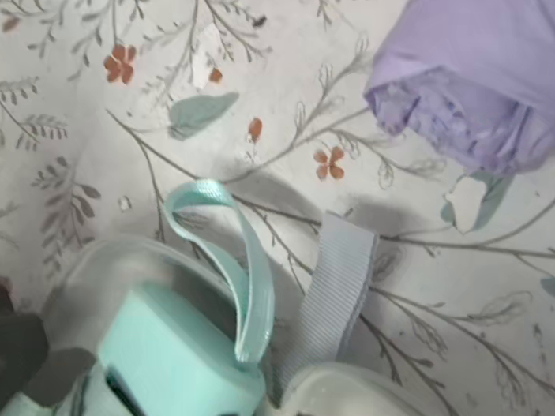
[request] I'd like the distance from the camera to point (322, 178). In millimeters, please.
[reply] Around 190 mm
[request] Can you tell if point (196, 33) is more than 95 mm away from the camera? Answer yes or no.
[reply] Yes
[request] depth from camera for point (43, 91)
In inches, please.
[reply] Around 9.8 in
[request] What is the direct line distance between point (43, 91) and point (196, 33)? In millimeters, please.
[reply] Around 83 mm
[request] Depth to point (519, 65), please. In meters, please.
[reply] Around 0.133 m
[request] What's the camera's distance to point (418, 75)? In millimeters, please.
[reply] Around 143 mm
